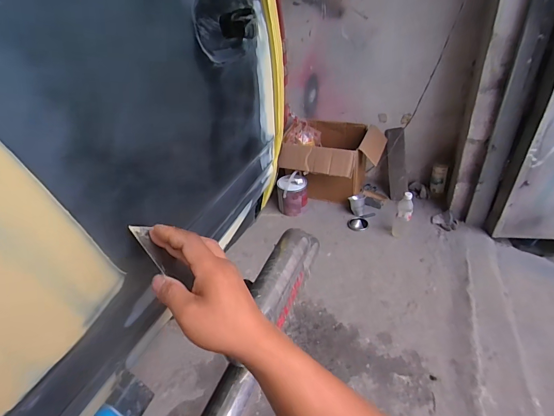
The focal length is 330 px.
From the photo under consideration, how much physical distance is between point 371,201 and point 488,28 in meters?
0.873

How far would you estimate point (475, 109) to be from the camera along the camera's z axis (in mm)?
1359

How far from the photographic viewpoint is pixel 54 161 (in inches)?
9.76

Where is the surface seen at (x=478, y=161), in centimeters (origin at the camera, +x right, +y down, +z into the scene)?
(87.1, -20.2, 141.4)

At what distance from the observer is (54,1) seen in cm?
24.7

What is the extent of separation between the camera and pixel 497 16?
1197 mm

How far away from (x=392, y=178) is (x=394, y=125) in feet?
0.924

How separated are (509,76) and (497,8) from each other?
0.246 meters

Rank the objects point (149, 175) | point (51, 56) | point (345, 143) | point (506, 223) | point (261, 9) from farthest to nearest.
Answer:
point (345, 143) > point (506, 223) > point (261, 9) > point (149, 175) > point (51, 56)

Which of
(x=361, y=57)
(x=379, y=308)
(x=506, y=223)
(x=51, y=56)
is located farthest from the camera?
(x=361, y=57)

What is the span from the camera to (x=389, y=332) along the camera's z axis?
3.657 feet

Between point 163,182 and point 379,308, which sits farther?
point 379,308

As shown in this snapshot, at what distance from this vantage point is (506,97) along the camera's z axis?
1.252 meters

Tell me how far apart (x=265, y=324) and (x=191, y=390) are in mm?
883

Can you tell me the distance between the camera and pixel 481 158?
1398 mm

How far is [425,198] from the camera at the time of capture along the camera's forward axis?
1.758m

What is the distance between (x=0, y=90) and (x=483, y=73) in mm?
1544

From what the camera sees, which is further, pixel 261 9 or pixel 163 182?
pixel 261 9

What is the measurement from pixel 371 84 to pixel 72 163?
68.30 inches

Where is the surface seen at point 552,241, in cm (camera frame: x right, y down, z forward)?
(130.3, 16.1, 154.9)

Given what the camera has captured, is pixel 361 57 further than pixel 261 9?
Yes

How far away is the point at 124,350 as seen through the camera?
1.179ft

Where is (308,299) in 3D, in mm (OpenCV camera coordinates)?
(120, 351, 1251)
